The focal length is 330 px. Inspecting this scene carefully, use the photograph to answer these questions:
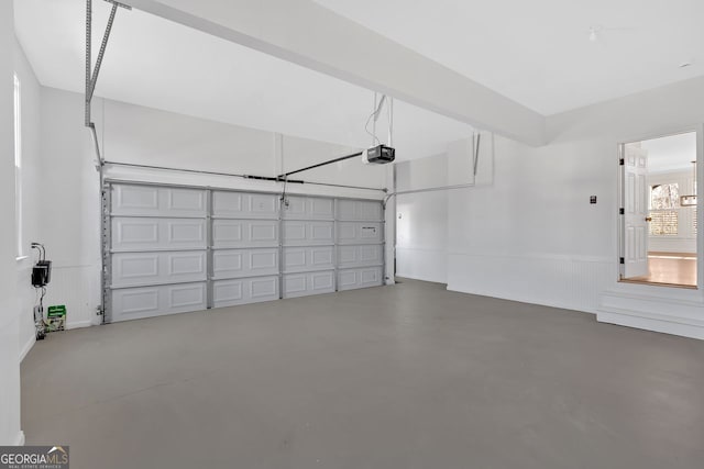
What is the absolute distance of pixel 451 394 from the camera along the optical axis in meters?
2.53

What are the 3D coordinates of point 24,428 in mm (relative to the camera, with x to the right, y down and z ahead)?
(-2077, 1236, 2092)

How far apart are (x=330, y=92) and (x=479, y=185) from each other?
3630mm

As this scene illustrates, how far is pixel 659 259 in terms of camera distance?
8.95m

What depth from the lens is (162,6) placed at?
6.98ft

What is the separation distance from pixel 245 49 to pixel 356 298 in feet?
14.9

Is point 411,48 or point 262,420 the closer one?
point 262,420

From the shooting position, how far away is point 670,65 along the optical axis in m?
3.89

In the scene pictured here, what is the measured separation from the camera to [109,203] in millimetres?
4801

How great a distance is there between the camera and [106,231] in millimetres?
4758

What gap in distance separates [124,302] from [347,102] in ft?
14.6

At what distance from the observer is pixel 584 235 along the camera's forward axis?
17.0 feet

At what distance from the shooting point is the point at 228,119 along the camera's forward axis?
566 centimetres

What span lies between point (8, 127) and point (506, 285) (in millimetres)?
6654

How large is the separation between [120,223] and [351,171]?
14.9 feet

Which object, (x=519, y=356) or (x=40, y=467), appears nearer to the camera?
(x=40, y=467)

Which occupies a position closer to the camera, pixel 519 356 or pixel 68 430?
pixel 68 430

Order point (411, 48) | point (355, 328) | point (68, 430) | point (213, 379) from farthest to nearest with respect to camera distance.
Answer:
point (355, 328)
point (411, 48)
point (213, 379)
point (68, 430)

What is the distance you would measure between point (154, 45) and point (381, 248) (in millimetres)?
5910

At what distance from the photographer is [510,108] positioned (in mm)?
4891

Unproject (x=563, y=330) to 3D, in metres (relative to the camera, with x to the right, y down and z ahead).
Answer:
(2.70, 1.22, 4.20)

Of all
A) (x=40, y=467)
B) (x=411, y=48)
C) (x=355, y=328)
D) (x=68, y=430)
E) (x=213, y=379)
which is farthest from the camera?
(x=355, y=328)

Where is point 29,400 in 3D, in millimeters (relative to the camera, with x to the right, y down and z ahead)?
(-2426, 1248, 2477)
